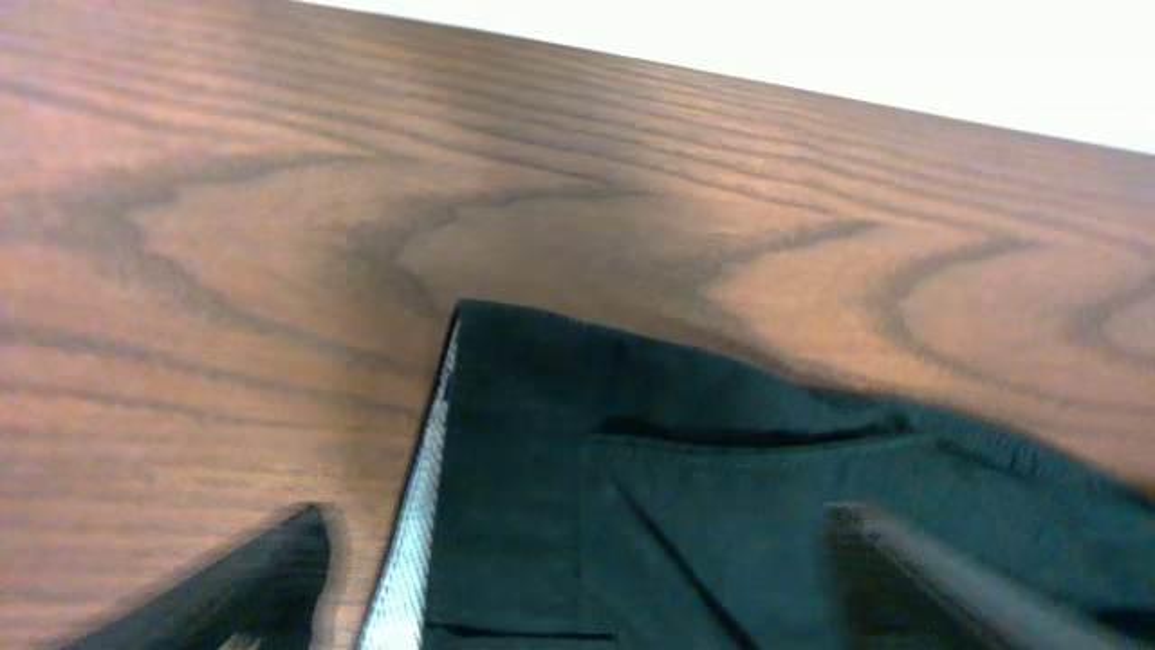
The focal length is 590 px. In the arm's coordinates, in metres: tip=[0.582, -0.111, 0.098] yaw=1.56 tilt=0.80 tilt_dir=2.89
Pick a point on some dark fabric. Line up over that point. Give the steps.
Dark fabric: pixel (646, 470)
Spot straight below the gripper: (503, 526)
Offset right in the picture ~ 0.049 m
Offset up in the picture ~ 0.019 m
Picture right, in the arm's axes = (cos(yaw), sin(yaw)) = (cos(1.56), sin(1.56)) = (0.011, 1.000)
Picture up, in the arm's axes = (-sin(yaw), cos(yaw)) = (-1.000, 0.011)
Move = offset right * picture right + offset up * picture up = 0.049 * (0.011, 1.000) + 0.019 * (-1.000, 0.011) = (-0.018, 0.049) m
Goal = tip + move = (0.582, -0.111) + (-0.018, 0.049) = (0.564, -0.062) m
Distance to move = sqrt((-0.018)**2 + 0.049**2) = 0.052 m
Lined up to begin with (within 0.02 m)? 0.052 >= 0.02, so no
